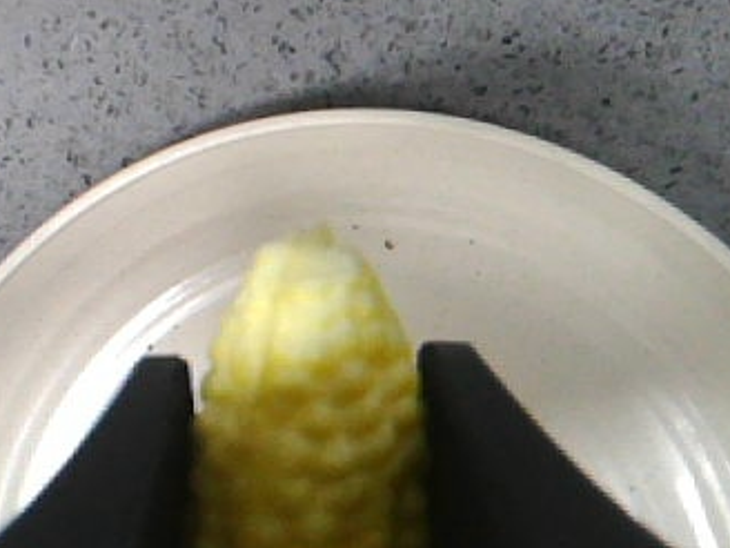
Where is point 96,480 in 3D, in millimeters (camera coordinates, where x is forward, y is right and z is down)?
(90, -21, 16)

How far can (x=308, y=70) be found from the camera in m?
0.242

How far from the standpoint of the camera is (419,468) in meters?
0.123

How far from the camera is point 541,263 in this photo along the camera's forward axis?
0.724 feet

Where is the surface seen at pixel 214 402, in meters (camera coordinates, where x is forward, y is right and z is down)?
(0.113, -0.015, 0.013)

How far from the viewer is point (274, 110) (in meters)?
0.242

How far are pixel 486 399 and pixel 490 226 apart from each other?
0.379 feet

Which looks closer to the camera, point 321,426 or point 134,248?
point 321,426

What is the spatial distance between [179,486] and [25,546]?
2.3 centimetres

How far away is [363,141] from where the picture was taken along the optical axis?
215 mm

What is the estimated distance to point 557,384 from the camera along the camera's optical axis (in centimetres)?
23.0

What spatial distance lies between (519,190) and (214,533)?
113 millimetres

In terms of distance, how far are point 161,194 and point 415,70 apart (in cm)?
6.2

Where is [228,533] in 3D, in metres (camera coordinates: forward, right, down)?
(0.111, -0.013, 0.025)

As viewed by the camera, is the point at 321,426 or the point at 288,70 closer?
the point at 321,426

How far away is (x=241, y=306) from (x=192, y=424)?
0.043 ft

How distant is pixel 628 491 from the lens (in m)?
0.231

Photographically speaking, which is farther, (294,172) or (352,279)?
(294,172)

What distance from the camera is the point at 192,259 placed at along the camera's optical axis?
227 mm

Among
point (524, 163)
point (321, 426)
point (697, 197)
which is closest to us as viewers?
point (321, 426)

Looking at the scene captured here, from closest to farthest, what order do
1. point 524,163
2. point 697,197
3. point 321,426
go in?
point 321,426, point 524,163, point 697,197

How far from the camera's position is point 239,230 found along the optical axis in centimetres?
22.5

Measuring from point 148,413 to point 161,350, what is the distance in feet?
0.441
